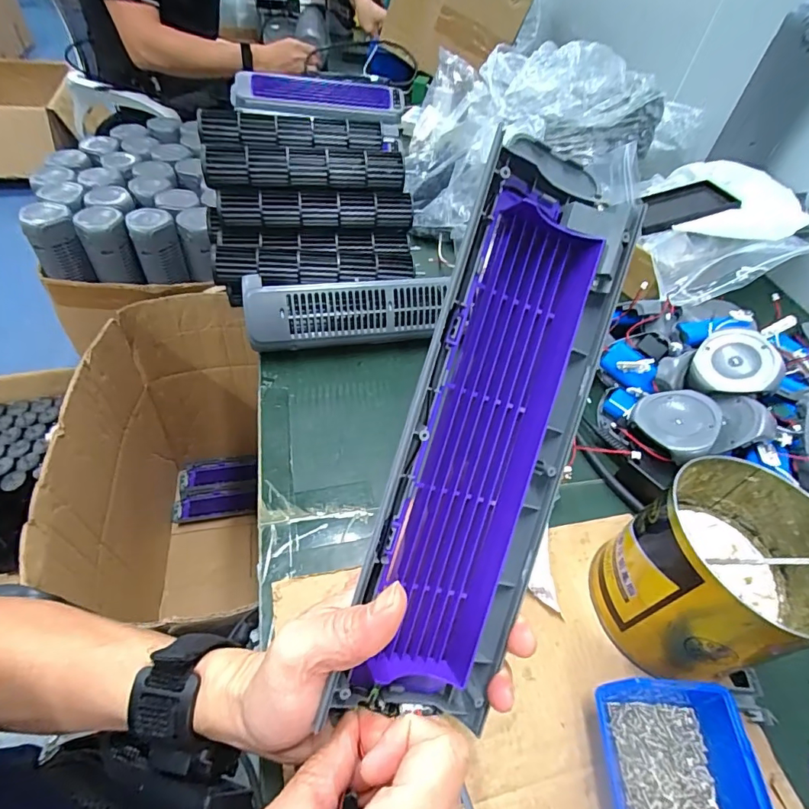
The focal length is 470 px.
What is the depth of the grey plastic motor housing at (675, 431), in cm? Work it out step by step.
Edges: (643, 397), (708, 452)
Physical size: about 8.5 cm
Size in pixels = sqrt((708 - 643)^2 + (452 - 397)^2) = 85 px
Distance = focal length * physical size / size in pixels = 470 * 8.5 / 85 = 47.0 cm
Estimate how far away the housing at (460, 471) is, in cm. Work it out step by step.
Edges: (568, 163), (393, 713)
Physical size: about 27.2 cm
Size in pixels = sqrt((568 - 393)^2 + (713 - 163)^2) = 577 px
Distance = focal length * physical size / size in pixels = 470 * 27.2 / 577 = 22.2 cm
